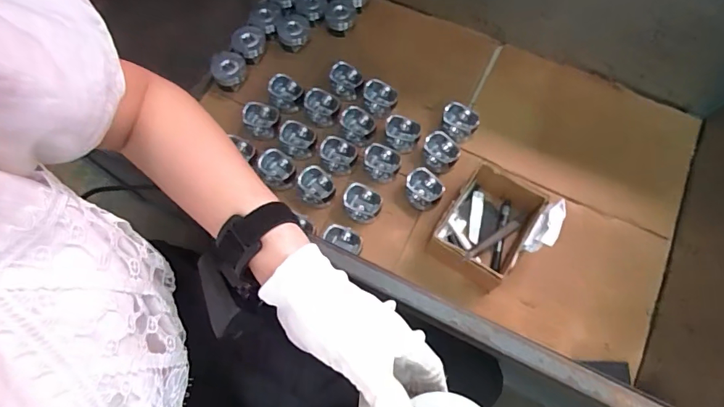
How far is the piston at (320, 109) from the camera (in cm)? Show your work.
Opposite edges: (320, 88), (320, 127)
Real size: about 8.7 cm
Size in pixels = 127 - 88 = 39 px
Focal length: about 450 px
Distance from the camera = focal length * real size / size in pixels = 450 * 8.7 / 39 = 100.4 cm
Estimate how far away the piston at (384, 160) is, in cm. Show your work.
Opposite edges: (380, 143), (380, 182)
Real size: about 8.3 cm
Size in pixels = 182 - 143 = 39 px
Distance from the camera = focal length * real size / size in pixels = 450 * 8.3 / 39 = 95.8 cm
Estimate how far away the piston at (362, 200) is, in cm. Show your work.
Opposite edges: (362, 184), (362, 223)
Real size: about 8.1 cm
Size in pixels = 223 - 184 = 39 px
Distance from the camera = focal length * real size / size in pixels = 450 * 8.1 / 39 = 93.5 cm
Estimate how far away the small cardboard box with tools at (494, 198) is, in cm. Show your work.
Opposite edges: (516, 182), (457, 271)
Real size: about 21.2 cm
Size in pixels = sqrt((516 - 457)^2 + (271 - 182)^2) = 107 px
Distance from the camera = focal length * real size / size in pixels = 450 * 21.2 / 107 = 89.2 cm
